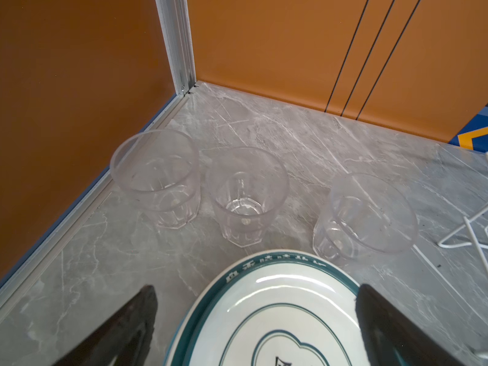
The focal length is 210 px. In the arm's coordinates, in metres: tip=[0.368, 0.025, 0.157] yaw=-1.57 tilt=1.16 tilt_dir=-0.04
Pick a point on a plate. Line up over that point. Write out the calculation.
Plate: at (272, 313)
Going straight down, the gripper lands at: (241, 328)
Gap right in the image ≈ 0.028 m
Gap up in the image ≈ 0.012 m
Image right, in the arm's axes = (cos(yaw), sin(yaw)) = (cos(-1.57), sin(-1.57)) = (0.001, -1.000)
Image up, in the arm's axes = (-sin(yaw), cos(yaw)) = (1.000, 0.001)
Move = gap right × image right + gap up × image up = 0.028 × (0.001, -1.000) + 0.012 × (1.000, 0.001) = (0.012, -0.028) m
Goal = tip + move = (0.368, 0.025) + (0.012, -0.028) = (0.380, -0.003) m
Length of the move = √(0.012² + (-0.028)²) = 0.030 m
Already lined up (within 0.02 m)? 0.030 ≥ 0.02, so no
